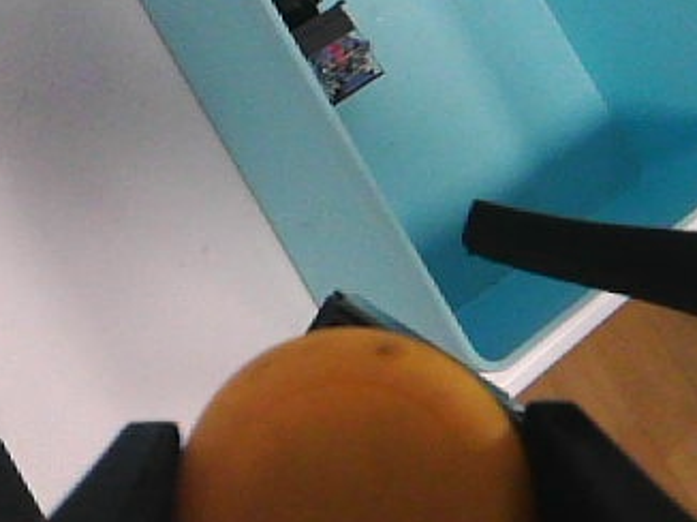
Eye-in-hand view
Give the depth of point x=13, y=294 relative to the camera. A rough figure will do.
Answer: The depth is 42 cm.
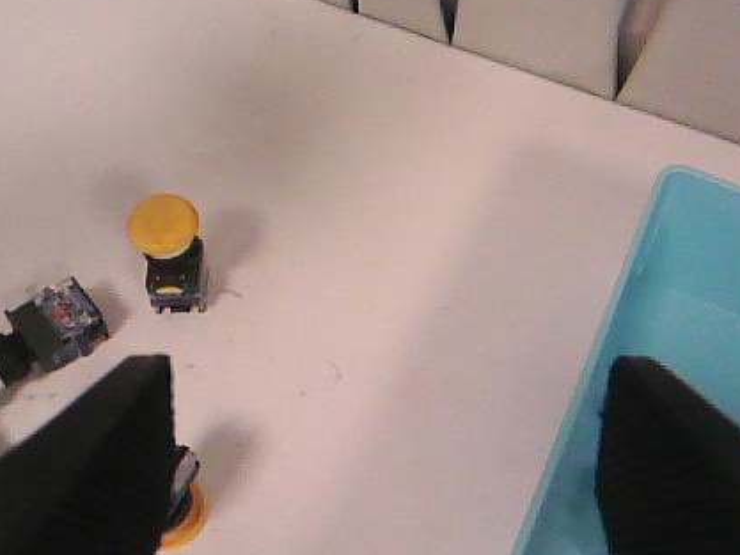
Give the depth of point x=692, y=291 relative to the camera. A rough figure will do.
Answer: The depth is 52 cm.
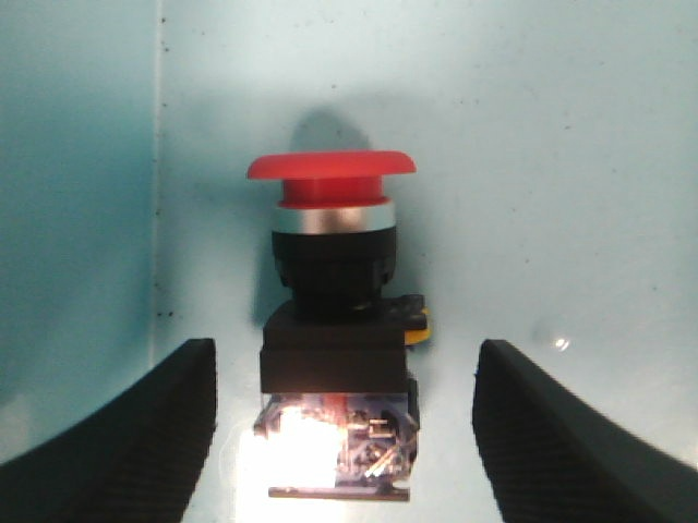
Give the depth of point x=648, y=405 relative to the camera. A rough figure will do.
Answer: The depth is 15 cm.
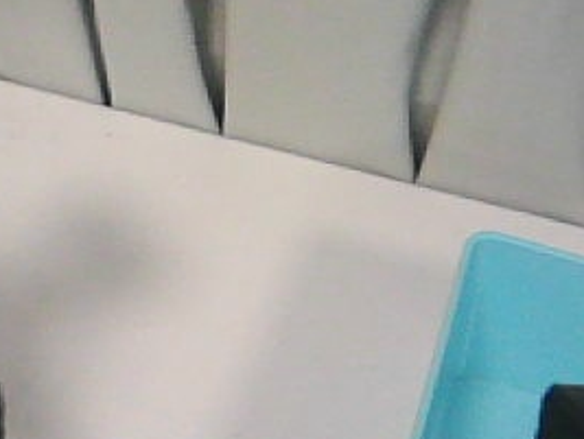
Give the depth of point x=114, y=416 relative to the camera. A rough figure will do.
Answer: The depth is 54 cm.
